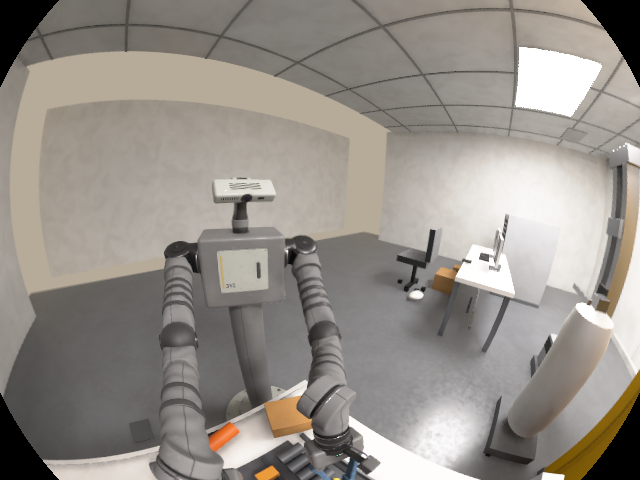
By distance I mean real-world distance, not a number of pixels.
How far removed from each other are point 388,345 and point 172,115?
5.424 metres

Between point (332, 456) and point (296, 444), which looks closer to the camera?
point (332, 456)

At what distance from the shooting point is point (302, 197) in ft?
20.520

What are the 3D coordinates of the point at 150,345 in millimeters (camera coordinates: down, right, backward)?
(1054, -1694, -1475)

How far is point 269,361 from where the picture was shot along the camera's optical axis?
1.658 metres

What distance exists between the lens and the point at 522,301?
2.440m

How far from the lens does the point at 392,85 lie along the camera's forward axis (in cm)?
278.6

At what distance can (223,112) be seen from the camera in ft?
13.014

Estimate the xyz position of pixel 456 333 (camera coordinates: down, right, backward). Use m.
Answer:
(1.116, 1.629, -2.020)

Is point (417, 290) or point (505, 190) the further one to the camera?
point (505, 190)

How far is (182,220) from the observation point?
3.961 metres

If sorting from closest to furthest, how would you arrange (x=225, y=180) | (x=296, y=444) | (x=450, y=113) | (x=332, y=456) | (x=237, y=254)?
(x=332, y=456), (x=296, y=444), (x=225, y=180), (x=237, y=254), (x=450, y=113)

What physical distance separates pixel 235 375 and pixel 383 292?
239.5cm

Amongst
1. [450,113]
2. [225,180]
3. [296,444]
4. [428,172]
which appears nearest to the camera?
[296,444]

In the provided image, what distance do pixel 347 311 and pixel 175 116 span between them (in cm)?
490.1

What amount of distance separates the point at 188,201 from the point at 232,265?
4247 mm

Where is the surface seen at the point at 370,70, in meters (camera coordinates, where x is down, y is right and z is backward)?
(-2.526, 0.752, -2.422)

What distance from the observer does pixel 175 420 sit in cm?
16.6

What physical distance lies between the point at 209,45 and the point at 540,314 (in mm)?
6272

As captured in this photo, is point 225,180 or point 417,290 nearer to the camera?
point 225,180

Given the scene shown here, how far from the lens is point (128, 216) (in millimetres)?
3052

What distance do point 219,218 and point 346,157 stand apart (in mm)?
4900

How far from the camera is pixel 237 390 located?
4.208 feet
